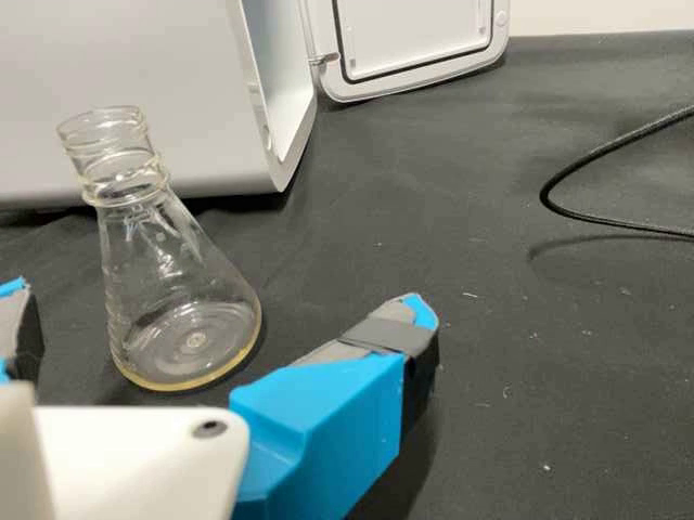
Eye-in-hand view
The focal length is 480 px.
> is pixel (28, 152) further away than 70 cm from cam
no
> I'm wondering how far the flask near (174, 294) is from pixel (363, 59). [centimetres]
approx. 45.5 cm
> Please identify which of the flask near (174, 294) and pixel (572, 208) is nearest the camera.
the flask near (174, 294)
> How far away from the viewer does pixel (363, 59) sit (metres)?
approx. 0.589 m
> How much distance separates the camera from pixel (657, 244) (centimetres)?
approx. 30.5 cm
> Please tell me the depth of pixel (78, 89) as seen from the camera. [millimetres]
approx. 354 mm
